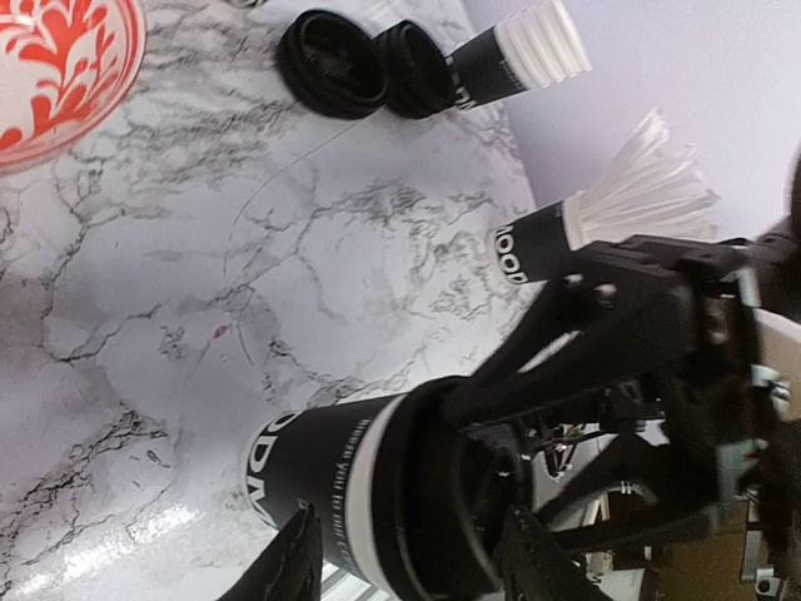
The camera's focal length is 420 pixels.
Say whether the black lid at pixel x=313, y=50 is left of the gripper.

Yes.

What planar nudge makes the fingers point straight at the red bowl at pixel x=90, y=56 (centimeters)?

13.9 left, 13.5 up

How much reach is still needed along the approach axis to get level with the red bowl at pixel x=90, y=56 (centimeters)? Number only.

9.6

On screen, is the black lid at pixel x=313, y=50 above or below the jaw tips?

Above.

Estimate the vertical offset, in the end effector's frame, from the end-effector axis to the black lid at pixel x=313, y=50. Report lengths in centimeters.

14.6 up

